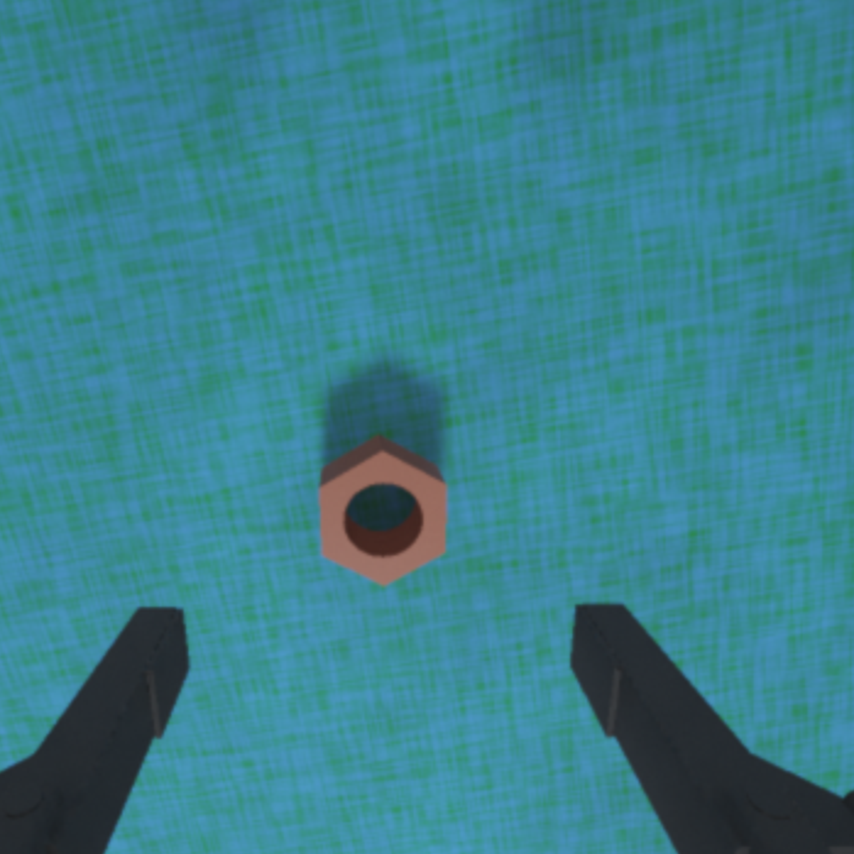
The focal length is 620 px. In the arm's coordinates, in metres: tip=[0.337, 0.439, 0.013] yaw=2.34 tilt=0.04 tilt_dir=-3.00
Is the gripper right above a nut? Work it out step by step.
Nut: at (390, 544)
Going straight down, the gripper lands at: (363, 487)
Offset right in the picture ≈ 0.007 m
Offset up in the picture ≈ -0.015 m
Picture right, in the arm's axes = (cos(yaw), sin(yaw)) = (cos(2.34), sin(2.34)) = (-0.696, 0.718)
Picture up, in the arm's axes = (-sin(yaw), cos(yaw)) = (-0.718, -0.696)
Move = offset right · picture right + offset up · picture up = 0.007 · (-0.696, 0.718) + (-0.015) · (-0.718, -0.696) = (0.006, 0.015) m
Target = tip + move = (0.337, 0.439) + (0.006, 0.015) = (0.343, 0.454) m
Distance to move = √(0.006² + 0.015²) = 0.016 m
Lined up (within 0.02 m)? 0.016 < 0.02, so yes
